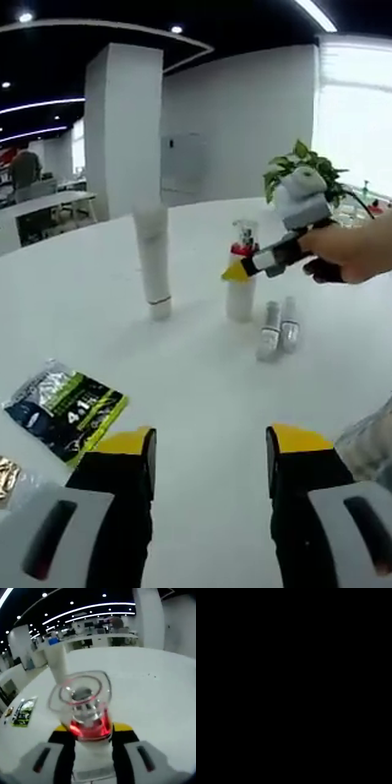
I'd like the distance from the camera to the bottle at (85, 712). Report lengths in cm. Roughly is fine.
8cm
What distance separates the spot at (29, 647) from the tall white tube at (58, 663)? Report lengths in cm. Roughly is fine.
438cm
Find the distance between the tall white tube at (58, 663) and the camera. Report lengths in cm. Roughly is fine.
15cm
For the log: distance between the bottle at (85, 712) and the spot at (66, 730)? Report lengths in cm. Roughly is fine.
4cm
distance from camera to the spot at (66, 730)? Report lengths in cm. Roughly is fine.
9cm
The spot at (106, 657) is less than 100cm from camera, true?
yes
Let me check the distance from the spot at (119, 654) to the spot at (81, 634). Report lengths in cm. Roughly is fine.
539cm
